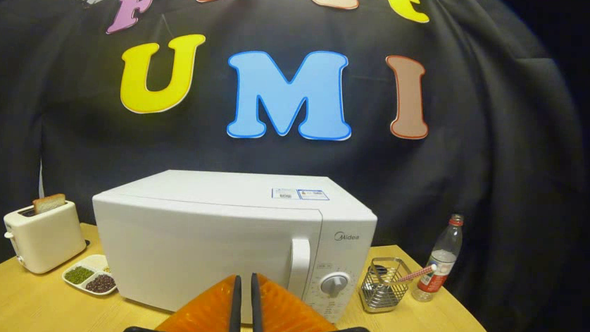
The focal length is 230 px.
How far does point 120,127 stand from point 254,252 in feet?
2.194

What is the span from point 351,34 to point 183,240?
0.758m

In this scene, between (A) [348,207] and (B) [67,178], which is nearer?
(A) [348,207]

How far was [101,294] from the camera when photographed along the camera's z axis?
0.252 meters

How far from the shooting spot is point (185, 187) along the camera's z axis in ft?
1.132

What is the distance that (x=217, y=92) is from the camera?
0.617 m

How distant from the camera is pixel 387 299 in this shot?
13.36 inches

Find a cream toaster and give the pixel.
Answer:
[44, 236]

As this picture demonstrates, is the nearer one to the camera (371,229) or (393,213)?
(371,229)

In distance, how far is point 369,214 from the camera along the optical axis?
0.271m

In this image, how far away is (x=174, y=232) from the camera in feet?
0.799

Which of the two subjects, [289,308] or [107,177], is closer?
[289,308]

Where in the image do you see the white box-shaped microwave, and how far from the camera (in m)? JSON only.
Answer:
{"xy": [230, 240], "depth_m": 0.250}

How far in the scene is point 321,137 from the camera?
635mm

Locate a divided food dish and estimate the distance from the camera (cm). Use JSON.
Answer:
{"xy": [91, 275], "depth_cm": 29.7}

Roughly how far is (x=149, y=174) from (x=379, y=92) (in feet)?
2.451

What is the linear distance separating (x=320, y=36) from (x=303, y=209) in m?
0.617

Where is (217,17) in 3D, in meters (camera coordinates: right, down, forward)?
(-0.223, -0.589, 0.593)

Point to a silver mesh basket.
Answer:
(382, 285)

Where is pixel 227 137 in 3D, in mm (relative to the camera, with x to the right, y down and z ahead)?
(-188, -97, 633)

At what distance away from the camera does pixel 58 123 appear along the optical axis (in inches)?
20.46

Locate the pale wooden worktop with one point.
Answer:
[33, 324]
